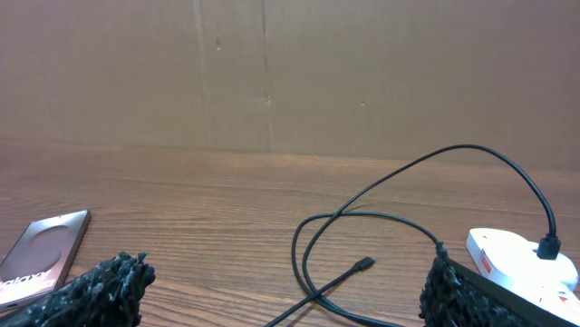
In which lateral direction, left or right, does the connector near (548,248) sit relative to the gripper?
right

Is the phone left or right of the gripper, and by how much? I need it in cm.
left 30.2

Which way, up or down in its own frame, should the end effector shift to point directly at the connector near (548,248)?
down

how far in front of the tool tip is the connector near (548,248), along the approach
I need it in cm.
13.7

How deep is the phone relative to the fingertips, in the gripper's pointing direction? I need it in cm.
19.5

